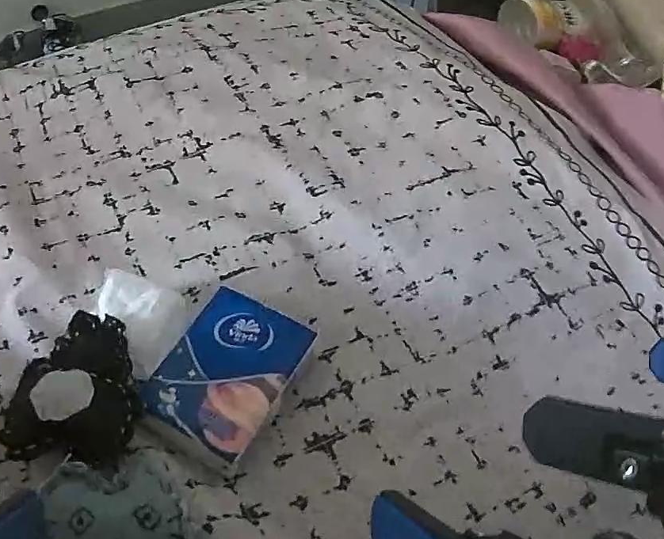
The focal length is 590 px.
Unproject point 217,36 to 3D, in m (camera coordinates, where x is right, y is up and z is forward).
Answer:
(-0.081, 0.184, 0.431)

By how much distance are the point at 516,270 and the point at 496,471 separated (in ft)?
0.387

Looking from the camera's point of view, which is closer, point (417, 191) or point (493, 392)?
point (493, 392)

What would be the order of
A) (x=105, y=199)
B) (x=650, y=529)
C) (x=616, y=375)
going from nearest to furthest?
(x=650, y=529) < (x=616, y=375) < (x=105, y=199)

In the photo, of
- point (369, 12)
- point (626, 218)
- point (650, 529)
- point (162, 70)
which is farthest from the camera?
point (369, 12)

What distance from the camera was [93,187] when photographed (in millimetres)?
328

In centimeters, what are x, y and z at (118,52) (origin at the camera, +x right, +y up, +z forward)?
(-15.3, 17.1, 40.8)

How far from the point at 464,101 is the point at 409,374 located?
0.712 feet

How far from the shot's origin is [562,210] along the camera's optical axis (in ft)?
1.172

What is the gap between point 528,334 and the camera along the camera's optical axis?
0.299m

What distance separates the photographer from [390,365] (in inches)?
10.89

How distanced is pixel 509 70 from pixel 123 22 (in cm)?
111.0

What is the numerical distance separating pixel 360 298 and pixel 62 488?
6.79 inches

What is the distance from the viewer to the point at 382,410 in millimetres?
259

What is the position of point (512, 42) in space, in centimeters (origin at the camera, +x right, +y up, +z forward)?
(17.0, 20.7, 49.2)

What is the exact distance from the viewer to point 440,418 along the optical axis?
10.31 inches

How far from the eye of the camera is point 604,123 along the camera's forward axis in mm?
450

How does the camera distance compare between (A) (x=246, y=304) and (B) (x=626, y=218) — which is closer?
(A) (x=246, y=304)

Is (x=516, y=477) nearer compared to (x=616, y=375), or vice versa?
(x=516, y=477)

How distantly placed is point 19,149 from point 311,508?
291mm

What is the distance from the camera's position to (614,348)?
297 millimetres

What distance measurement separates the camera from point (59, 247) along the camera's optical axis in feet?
0.963

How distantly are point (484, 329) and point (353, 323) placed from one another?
0.070 meters
